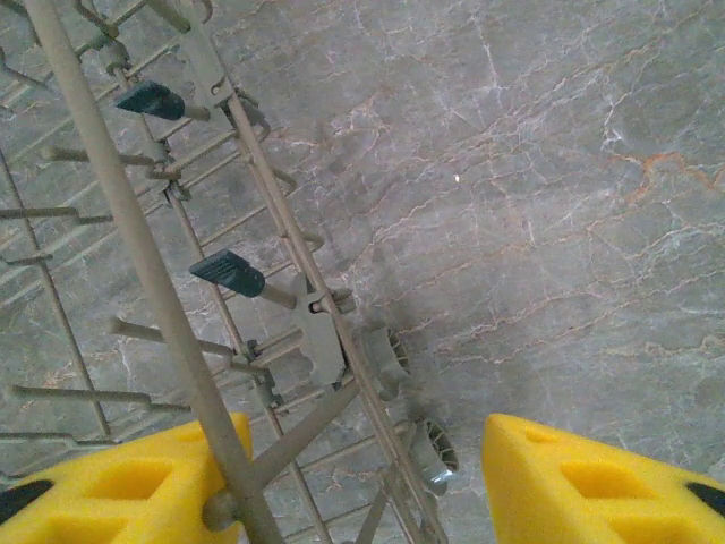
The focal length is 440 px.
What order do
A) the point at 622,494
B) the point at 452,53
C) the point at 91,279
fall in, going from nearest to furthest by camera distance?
1. the point at 622,494
2. the point at 452,53
3. the point at 91,279

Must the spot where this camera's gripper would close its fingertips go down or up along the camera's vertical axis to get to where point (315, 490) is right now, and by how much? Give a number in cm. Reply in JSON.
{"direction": "down", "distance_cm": 8.1}

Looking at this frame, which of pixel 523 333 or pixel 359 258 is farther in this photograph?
pixel 359 258

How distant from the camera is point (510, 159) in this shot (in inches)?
8.43

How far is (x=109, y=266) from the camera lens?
26.7cm

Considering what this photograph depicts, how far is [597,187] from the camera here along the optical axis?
0.205 metres

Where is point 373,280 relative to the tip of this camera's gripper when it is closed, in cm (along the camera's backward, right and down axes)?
(-13.4, 0.3, -2.9)

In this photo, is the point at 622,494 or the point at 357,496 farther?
the point at 357,496

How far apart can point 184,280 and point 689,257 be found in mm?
256

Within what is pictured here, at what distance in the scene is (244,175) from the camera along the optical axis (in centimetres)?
24.8

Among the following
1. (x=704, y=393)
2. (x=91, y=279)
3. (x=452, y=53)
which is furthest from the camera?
(x=91, y=279)

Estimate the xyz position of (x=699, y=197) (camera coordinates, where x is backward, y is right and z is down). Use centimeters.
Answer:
(-19.5, 14.8, -3.1)

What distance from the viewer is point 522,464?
7.1 cm

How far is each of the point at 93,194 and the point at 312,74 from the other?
155 mm

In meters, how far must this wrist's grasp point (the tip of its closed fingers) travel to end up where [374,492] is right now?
0.152

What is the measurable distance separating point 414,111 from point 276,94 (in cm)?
7.8

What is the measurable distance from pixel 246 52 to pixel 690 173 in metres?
0.234

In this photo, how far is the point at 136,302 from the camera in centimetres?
26.1

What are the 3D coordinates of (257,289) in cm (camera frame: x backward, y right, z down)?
(-13.3, -3.3, 0.6)

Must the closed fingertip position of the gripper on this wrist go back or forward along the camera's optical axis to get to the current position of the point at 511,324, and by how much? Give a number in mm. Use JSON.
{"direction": "forward", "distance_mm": 118}

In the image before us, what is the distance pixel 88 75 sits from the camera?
0.906 ft

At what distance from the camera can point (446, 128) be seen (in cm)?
22.2

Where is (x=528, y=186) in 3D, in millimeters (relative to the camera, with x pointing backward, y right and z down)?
(-212, 77, -39)

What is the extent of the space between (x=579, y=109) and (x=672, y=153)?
45 millimetres

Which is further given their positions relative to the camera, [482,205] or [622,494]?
[482,205]

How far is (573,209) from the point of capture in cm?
20.7
